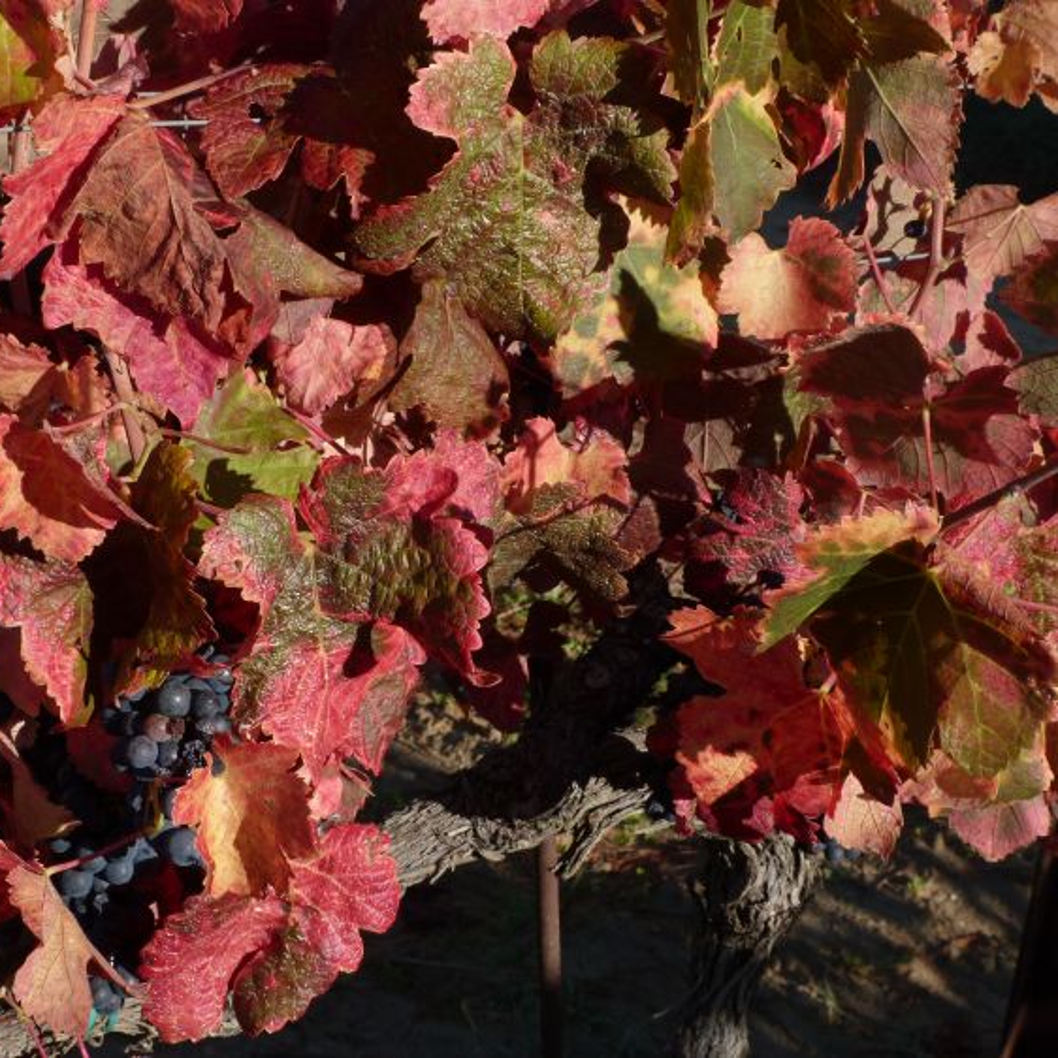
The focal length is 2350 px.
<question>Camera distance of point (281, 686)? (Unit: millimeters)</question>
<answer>About 967mm.</answer>
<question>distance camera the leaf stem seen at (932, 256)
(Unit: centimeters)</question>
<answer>Its depth is about 116cm.</answer>
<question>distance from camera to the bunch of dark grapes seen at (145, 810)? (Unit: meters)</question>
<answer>Its depth is about 1.06m.</answer>
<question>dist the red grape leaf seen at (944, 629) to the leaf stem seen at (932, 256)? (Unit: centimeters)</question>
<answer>approx 27cm</answer>
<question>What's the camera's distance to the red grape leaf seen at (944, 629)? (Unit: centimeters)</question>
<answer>96cm or so.</answer>
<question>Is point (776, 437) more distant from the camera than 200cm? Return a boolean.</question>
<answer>False</answer>
